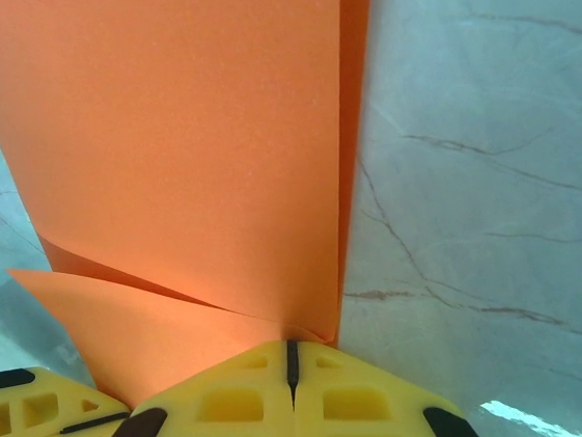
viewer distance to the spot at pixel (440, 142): 2.3 in
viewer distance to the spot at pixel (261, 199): 3.1 in
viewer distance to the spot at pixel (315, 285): 3.2 in
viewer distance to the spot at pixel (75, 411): 5.5 in
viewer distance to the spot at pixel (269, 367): 3.1 in
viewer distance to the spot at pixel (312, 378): 2.9 in
